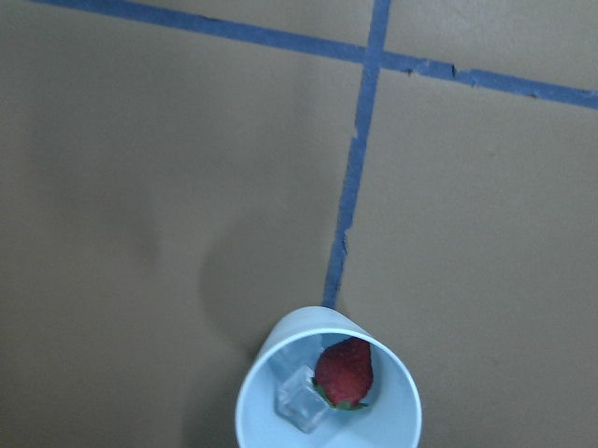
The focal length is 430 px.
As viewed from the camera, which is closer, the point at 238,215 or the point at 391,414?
the point at 391,414

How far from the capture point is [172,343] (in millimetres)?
257

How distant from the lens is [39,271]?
9.90 inches

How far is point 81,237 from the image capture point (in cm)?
25.1

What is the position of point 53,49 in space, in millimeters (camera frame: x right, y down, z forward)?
(-139, -100, 245)

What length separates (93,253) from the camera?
25.2cm

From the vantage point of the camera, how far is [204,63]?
24.9 cm

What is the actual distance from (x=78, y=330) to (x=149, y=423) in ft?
0.227

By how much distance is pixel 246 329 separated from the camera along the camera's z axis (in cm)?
25.9

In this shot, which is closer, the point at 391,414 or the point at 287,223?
the point at 391,414

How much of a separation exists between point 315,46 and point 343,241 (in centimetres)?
11.4

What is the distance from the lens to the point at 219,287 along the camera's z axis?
0.256 metres

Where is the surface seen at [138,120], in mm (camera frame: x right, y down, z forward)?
(-92, -61, 249)

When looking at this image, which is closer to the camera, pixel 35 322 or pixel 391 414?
pixel 391 414

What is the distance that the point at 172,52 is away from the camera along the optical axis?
24.8 centimetres

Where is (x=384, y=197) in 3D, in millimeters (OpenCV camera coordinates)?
(50, -17, 257)

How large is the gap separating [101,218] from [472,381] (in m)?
0.242

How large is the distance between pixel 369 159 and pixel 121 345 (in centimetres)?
18.3

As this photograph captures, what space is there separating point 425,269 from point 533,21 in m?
0.160

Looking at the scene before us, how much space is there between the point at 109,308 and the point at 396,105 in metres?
0.206

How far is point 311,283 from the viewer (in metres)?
0.259
